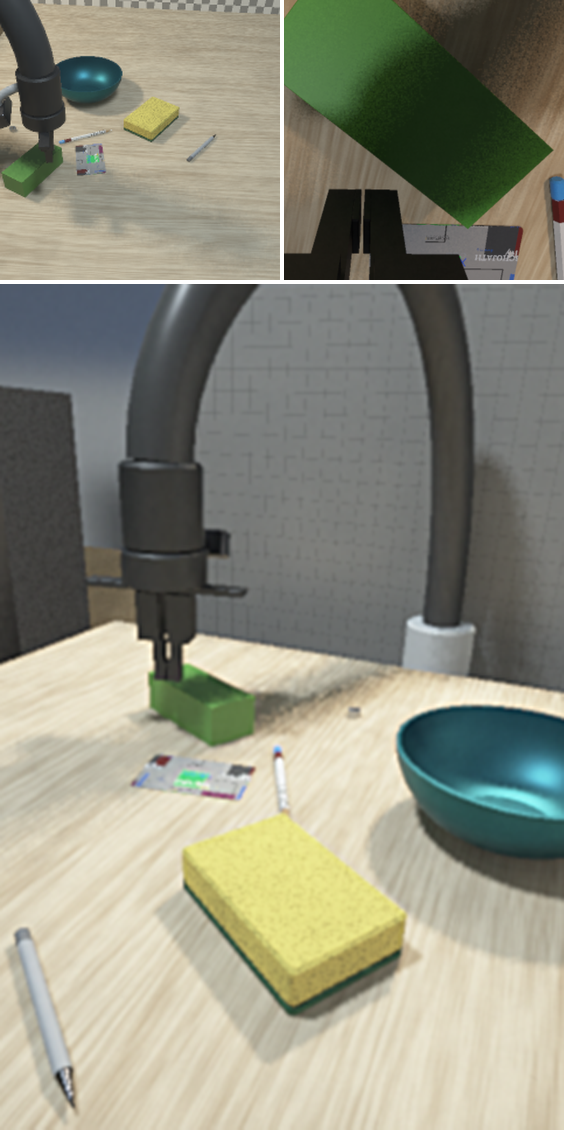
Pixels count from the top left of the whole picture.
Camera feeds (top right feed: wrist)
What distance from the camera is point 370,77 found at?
10.3cm

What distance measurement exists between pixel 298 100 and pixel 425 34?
73 mm

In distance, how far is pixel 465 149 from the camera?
0.119 meters

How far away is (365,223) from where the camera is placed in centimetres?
8.7

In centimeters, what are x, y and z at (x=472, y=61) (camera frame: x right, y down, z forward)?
(2.2, -3.8, 14.5)

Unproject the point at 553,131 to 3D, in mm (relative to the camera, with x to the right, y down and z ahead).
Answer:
(65, -5, 164)

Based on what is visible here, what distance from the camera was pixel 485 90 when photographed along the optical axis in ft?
0.366

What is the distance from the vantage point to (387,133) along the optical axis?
0.365 ft

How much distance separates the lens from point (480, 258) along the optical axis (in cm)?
18.5

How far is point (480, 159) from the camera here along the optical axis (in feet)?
0.397

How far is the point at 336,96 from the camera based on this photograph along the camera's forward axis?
4.08 inches

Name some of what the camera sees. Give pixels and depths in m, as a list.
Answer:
- block (399, 93): 0.107 m
- card (477, 252): 0.183 m
- pencil (561, 245): 0.182 m
